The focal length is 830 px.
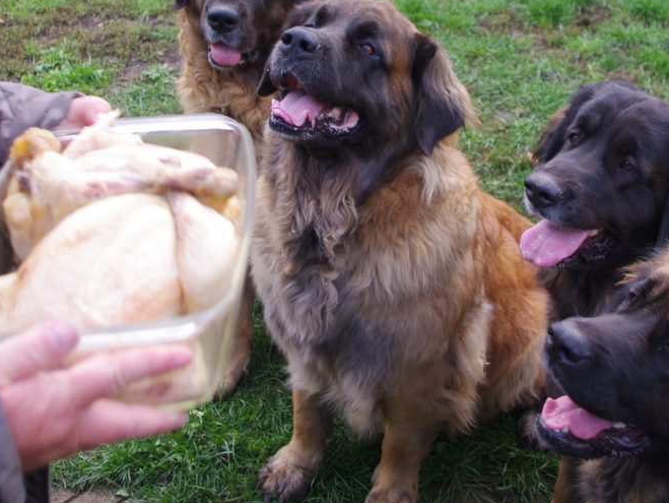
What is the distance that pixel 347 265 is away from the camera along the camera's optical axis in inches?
119

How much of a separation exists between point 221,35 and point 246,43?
0.41 ft

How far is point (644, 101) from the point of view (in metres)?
3.07

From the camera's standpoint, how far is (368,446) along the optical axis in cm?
371

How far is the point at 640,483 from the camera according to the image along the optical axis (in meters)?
2.36

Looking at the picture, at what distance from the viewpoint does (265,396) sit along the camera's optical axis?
12.7ft

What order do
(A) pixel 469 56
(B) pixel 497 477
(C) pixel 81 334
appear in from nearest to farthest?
(C) pixel 81 334 → (B) pixel 497 477 → (A) pixel 469 56

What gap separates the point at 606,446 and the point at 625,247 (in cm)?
99

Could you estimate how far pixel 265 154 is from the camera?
133 inches

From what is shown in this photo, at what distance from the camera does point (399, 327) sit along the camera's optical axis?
3047 millimetres

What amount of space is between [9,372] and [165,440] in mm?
2309

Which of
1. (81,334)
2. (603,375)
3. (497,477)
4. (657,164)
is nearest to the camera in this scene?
(81,334)

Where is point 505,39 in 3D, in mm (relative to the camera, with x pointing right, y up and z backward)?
(1263, 1572, -6035)

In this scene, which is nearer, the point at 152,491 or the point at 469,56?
the point at 152,491

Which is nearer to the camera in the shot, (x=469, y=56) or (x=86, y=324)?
(x=86, y=324)

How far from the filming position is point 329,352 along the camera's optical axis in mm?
3137

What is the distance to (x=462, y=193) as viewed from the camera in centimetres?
312

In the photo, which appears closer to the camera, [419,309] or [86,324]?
[86,324]

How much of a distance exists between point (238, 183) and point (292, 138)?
136 centimetres

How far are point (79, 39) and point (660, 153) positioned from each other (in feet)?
15.4

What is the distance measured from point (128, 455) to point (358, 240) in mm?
1342

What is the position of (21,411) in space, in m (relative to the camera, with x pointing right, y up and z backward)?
(-0.49, -0.25, -1.37)

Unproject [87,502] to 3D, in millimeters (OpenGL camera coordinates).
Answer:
(-961, -977, -3381)
